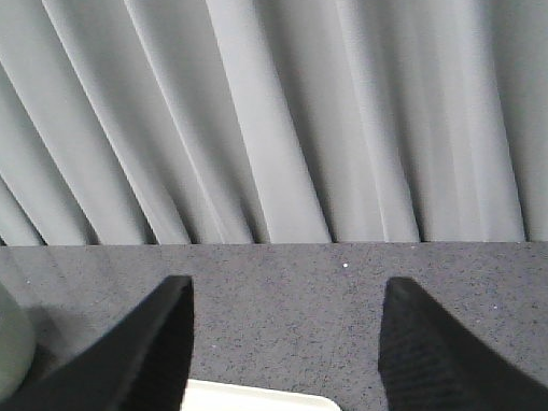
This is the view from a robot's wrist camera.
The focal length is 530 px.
**How far away from the viewer does the pale curtain seen at (291,82) sit?**
Roughly 671 mm.

**Tell me how far into the scene pixel (465,283) sits, measured from the camera.**
Roughly 607 mm.

**which is deeper pixel (460,155) or pixel (101,207)**
Pixel (101,207).

**Tell me the distance between the pale curtain seen at (291,82) and pixel (303,118).**
Roughly 52 mm.

**is pixel (441,408) further away than 40 mm from cam**
Yes.

**I'm trying to tell which is farther from the camera, pixel (396,409) or pixel (303,118).**
Pixel (303,118).

**Distance, pixel (293,356) to pixel (465,283)?**
Roughly 213 mm.

**Tell me if pixel (293,356) is beyond 1400 mm from the camera.**
No.

